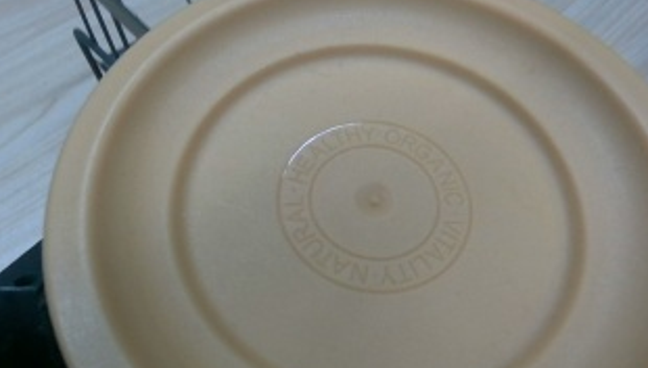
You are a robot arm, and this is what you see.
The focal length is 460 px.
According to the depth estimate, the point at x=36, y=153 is 23 centimetres from the camera.
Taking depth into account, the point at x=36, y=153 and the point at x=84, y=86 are 5 centimetres apart.
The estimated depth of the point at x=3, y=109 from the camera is 24 centimetres.
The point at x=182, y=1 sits 30 centimetres from the camera.
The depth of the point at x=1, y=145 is 23 centimetres.
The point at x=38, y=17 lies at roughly 28 centimetres from the camera.
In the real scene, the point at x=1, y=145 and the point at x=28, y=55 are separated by 7 centimetres, point to point.
